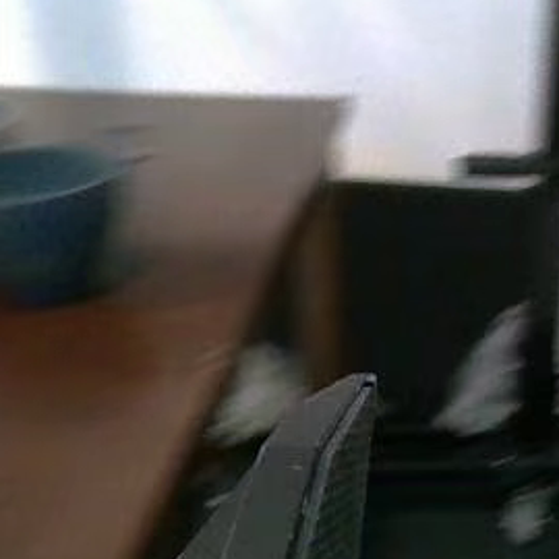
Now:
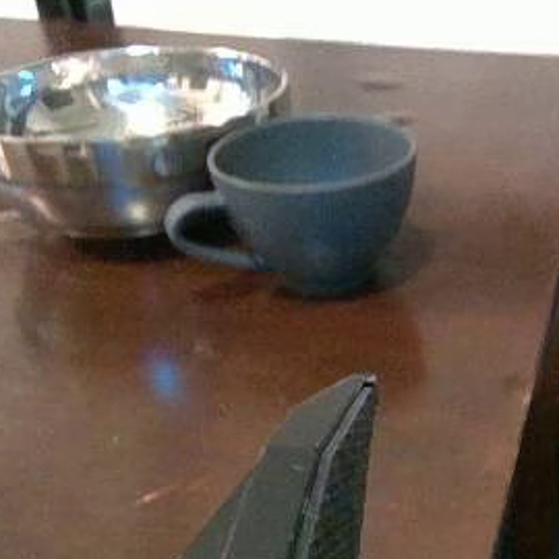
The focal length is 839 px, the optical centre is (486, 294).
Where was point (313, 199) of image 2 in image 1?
[24, 212]
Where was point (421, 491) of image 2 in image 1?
[119, 441]
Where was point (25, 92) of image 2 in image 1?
out of view
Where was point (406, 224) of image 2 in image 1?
[136, 241]
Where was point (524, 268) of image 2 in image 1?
[241, 268]
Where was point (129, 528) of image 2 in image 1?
out of view
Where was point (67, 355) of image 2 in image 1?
out of view
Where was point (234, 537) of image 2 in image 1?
on the gripper
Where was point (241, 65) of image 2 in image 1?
out of view
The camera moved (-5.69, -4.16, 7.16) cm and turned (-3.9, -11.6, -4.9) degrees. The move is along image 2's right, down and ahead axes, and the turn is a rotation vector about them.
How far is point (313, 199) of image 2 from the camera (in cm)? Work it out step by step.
In image 1: (24, 212)
Lens distortion: small
With the camera's turn undone = (24, 212) rotated by (3.9, 11.6, 4.9) degrees = (232, 133)
Shift in x = 232 - 313 = -81 px
Pixels from centre = 232 - 486 = -254 px
Depth = (focal length × move right - pixels from centre × move ahead) / shift = (839 × (-5.69) - (-254) × 7.16) / (-81) = (-4773.91 - (-1818.64)) / (-81) = -2955.27 / (-81) = 36.5 cm
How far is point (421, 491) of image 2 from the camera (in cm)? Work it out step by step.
In image 1: (119, 441)
Lens distortion: small
With the camera's turn undone = (119, 441) rotated by (3.9, 11.6, 4.9) degrees = (301, 353)
Shift in y = 353 - 491 = -138 px
Pixels from centre = 353 - 294 = 59 px
Depth = (focal length × move down - pixels from centre × move ahead) / shift = (839 × (-4.16) - 59 × 7.16) / (-138) = (-3490.24 - 422.44) / (-138) = -3912.68 / (-138) = 28.4 cm
